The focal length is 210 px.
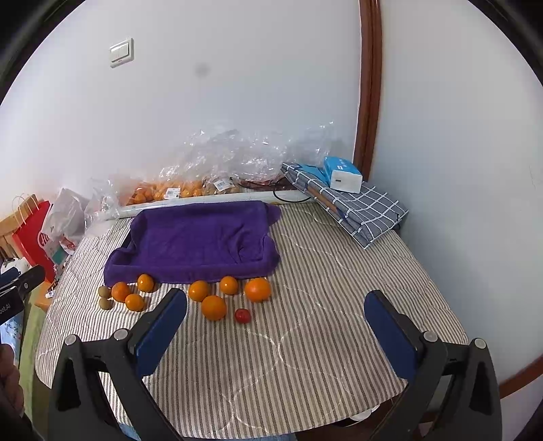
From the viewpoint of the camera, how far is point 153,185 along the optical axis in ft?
1.946

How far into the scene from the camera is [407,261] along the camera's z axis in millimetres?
401

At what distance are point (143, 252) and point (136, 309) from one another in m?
0.157

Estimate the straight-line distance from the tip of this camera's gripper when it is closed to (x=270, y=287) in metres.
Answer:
0.206

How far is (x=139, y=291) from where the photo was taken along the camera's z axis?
0.332 metres

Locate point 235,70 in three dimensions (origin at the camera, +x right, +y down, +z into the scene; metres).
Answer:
(-0.116, -0.471, 0.474)

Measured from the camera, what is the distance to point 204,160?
59.8 cm

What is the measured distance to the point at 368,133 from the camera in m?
0.622

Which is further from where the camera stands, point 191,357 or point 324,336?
point 324,336

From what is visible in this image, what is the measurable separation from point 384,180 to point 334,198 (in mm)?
293

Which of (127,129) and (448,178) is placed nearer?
(448,178)

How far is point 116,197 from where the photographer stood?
47.4 cm

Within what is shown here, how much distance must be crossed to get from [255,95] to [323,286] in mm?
557

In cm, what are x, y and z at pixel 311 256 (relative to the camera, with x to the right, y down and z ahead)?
(7.1, 5.1, 41.3)

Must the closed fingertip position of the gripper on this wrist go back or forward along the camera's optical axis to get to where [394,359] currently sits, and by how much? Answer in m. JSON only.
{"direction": "back", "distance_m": 0.061}

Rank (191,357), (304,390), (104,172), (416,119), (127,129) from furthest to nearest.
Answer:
(104,172) > (127,129) > (416,119) > (191,357) > (304,390)

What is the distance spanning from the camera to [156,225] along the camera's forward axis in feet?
1.572

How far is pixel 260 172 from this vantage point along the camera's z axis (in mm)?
573

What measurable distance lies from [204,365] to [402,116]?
0.731 m

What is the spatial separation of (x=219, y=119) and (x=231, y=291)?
19.88 inches

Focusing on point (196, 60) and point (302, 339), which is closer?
point (302, 339)

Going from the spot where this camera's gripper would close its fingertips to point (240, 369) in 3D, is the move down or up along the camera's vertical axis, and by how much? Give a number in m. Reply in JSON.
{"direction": "down", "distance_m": 0.153}

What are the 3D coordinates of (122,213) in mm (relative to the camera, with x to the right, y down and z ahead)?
(-458, -51, 502)

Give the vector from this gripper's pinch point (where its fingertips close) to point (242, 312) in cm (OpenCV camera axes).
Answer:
(-5.1, 8.6, 16.7)

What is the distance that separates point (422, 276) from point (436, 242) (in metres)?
0.123

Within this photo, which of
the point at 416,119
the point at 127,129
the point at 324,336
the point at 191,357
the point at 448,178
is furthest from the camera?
the point at 127,129

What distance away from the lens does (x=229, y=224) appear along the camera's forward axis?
1.576 ft
